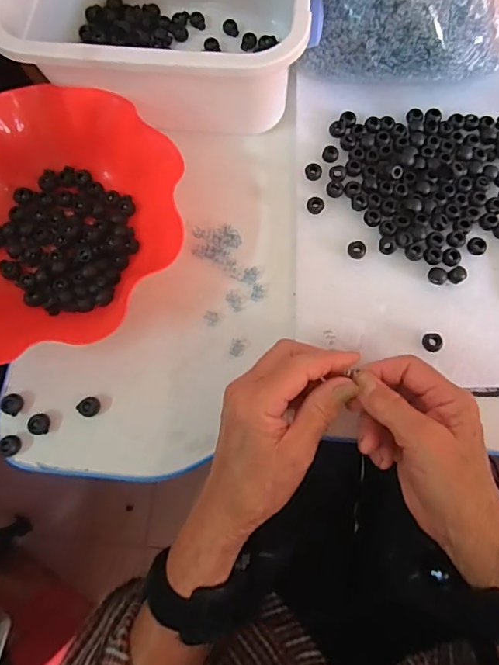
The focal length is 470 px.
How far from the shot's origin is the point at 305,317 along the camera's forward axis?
39.7 cm

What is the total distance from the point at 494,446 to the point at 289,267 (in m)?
0.220

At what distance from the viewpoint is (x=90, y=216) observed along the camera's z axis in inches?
16.68

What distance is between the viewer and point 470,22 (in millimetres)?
356

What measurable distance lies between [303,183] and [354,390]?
0.198m

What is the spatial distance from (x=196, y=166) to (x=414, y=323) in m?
0.251

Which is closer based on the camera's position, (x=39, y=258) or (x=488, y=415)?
(x=488, y=415)

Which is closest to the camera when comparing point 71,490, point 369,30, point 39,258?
point 369,30

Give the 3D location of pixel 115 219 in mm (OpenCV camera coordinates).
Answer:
(-119, -103, 420)

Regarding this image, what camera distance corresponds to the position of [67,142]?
0.416m

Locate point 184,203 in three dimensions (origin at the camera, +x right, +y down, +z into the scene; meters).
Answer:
(-0.060, -0.123, 0.432)

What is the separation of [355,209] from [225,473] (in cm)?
24.0

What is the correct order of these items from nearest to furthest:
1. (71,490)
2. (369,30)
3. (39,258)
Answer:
(369,30) < (39,258) < (71,490)

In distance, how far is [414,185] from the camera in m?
0.394

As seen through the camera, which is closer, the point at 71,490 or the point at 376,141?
the point at 376,141

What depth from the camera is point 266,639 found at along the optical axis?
0.451 metres

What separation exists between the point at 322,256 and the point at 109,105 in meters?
0.223

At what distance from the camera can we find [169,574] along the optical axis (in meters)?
0.333

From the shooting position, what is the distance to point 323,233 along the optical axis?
403 mm

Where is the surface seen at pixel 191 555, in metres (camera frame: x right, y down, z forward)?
(-0.034, 0.135, 0.324)

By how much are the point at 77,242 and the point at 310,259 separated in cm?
20.5

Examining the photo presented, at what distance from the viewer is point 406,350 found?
380 millimetres
